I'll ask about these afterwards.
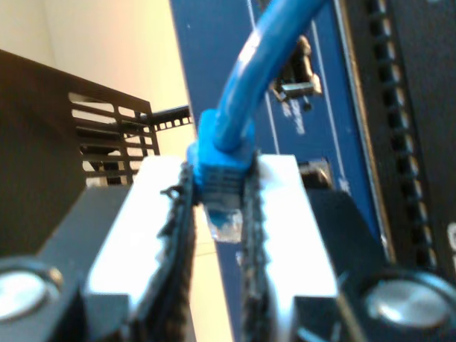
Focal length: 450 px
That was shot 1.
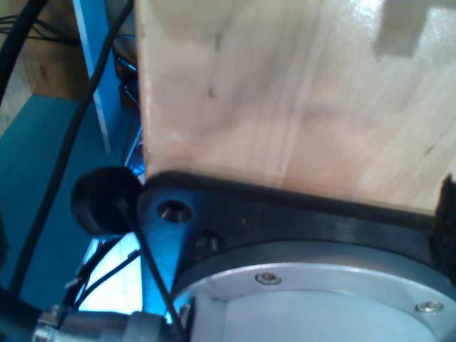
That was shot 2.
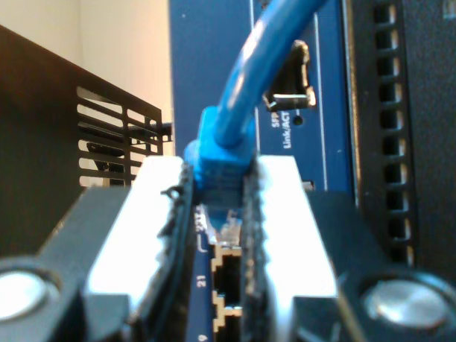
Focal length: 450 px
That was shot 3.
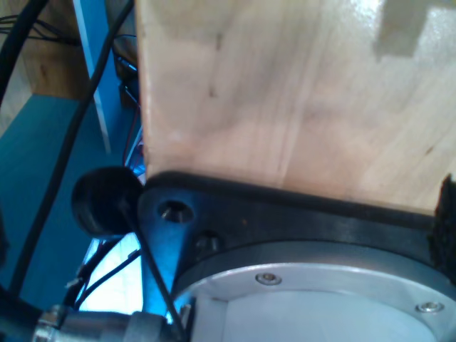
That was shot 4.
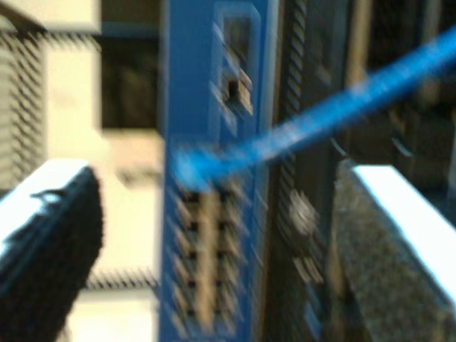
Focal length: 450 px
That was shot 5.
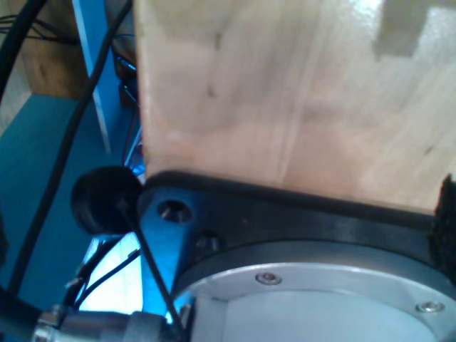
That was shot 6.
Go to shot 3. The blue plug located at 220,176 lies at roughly nine centimetres from the camera.
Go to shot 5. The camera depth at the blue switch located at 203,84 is nineteen centimetres.
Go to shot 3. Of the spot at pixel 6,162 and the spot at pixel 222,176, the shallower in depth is the spot at pixel 222,176.
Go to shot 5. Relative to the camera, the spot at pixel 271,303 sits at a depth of twenty-one centimetres.
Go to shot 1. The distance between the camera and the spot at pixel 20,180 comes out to thirty-one centimetres.
